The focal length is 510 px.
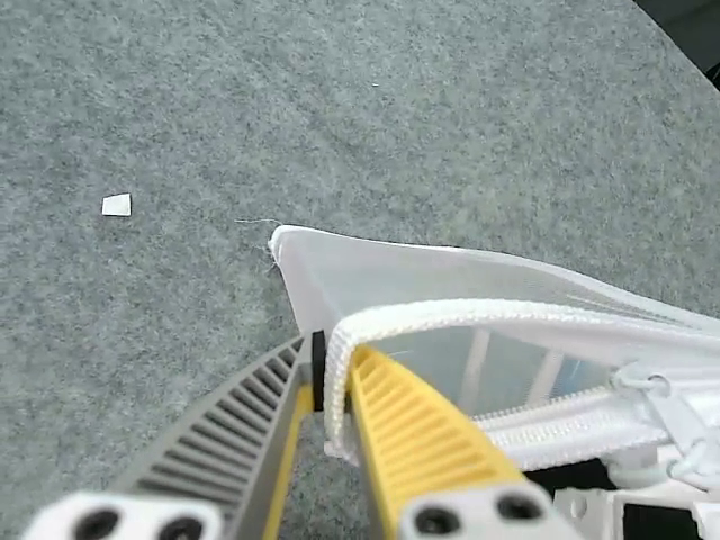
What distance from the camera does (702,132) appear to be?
0.347m

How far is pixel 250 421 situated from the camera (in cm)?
9.7

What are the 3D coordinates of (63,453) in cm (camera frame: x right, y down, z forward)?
(-13.1, 8.7, 23.6)

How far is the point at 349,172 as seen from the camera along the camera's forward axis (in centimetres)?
28.5

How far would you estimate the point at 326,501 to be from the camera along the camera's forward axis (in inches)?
10.56

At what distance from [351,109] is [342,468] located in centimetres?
19.6

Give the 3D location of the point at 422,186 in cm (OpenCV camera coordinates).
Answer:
(4.2, -4.5, 29.5)

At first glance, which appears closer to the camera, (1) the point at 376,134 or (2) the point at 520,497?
(2) the point at 520,497

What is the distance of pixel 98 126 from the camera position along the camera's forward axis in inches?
10.09

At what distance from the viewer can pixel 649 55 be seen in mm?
344

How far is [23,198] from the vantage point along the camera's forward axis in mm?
245

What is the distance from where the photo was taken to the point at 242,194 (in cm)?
27.1

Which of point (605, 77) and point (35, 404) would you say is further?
point (605, 77)

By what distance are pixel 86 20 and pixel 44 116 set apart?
0.054m

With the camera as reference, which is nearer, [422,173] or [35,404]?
[35,404]

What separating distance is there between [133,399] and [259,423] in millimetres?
178

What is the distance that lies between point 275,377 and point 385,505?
0.135ft

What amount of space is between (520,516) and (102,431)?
0.728 feet

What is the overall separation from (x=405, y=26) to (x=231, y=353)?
21.2cm

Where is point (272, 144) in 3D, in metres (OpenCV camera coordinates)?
(-0.041, -0.065, 0.277)

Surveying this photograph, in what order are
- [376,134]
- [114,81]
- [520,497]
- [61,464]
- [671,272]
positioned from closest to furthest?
[520,497], [61,464], [114,81], [376,134], [671,272]

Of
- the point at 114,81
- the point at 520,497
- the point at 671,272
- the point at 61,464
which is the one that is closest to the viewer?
the point at 520,497

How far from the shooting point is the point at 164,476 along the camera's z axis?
81 millimetres
